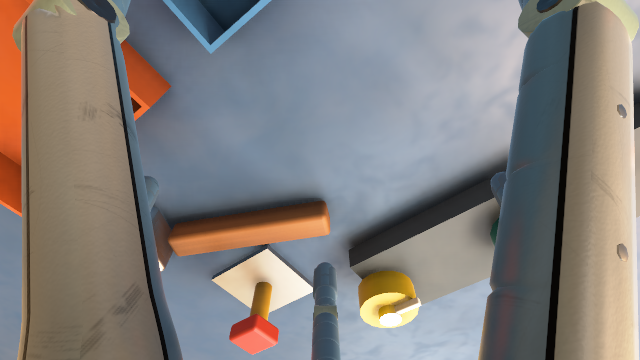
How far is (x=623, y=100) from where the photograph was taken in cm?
5.1

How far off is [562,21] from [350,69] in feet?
0.559

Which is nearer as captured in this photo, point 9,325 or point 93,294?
point 93,294

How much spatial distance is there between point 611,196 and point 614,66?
22mm

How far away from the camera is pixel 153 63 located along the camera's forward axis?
22.0cm

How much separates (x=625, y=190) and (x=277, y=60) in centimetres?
20.1

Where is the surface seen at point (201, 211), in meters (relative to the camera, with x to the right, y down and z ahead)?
(-0.097, 0.026, 0.289)

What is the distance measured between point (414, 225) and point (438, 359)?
0.761 feet

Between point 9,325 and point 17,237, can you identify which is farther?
point 9,325

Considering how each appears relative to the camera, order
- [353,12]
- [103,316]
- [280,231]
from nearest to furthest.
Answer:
[103,316] → [353,12] → [280,231]

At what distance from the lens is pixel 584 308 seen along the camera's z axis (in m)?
0.037

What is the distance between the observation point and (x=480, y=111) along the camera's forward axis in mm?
237

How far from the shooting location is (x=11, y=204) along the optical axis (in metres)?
0.243

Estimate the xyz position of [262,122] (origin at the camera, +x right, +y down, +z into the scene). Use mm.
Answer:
(-40, -40, 243)

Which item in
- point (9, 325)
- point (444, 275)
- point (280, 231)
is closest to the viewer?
point (280, 231)

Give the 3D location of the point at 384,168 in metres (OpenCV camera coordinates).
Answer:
(0.048, -0.009, 0.263)

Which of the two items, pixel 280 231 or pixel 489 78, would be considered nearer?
pixel 489 78

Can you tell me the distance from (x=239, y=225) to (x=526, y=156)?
244 mm

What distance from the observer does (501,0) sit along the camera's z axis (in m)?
0.199

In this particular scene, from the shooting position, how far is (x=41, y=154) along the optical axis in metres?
0.046

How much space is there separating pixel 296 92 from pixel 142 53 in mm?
97

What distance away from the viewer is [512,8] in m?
0.201

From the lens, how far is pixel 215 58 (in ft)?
0.716
